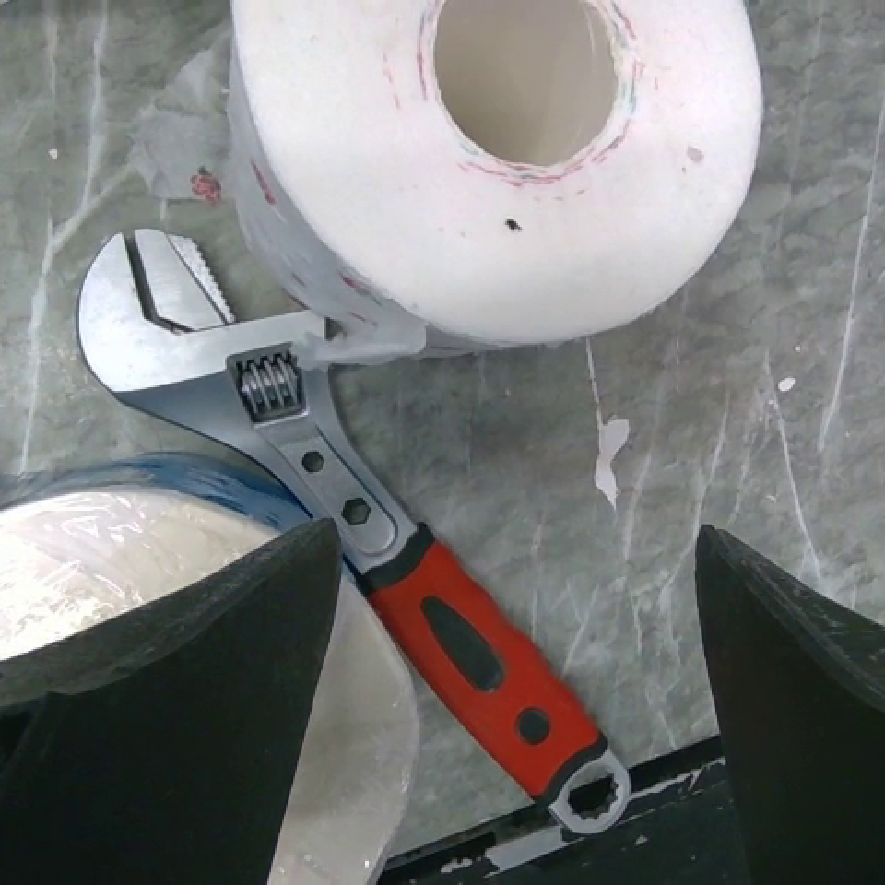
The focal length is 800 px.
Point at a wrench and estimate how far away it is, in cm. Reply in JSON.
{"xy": [205, 369], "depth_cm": 23.2}
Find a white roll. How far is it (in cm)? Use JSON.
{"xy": [498, 146], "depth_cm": 15.9}
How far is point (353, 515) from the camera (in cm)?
25.8
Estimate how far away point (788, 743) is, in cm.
9.6
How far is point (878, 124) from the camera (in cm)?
33.3
